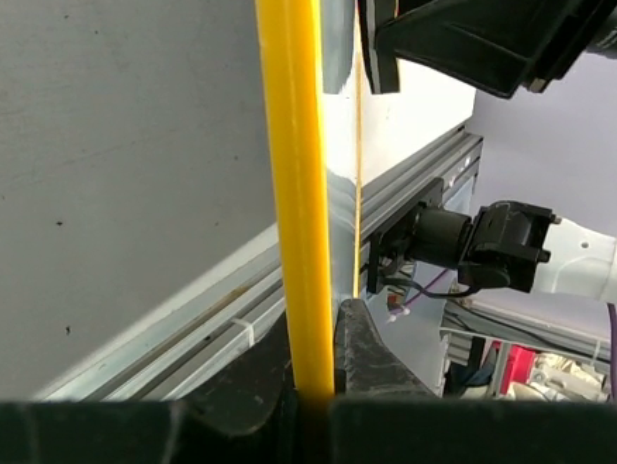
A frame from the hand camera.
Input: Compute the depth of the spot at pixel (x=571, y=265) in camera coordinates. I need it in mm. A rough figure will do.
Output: The depth is 507 mm.
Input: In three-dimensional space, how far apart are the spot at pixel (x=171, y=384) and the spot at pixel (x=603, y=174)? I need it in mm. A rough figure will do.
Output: Around 689 mm, point to point.
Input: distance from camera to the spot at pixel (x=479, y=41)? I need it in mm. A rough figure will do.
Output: 281 mm from the camera.
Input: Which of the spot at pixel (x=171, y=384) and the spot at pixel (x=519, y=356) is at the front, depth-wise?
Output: That would be the spot at pixel (x=171, y=384).
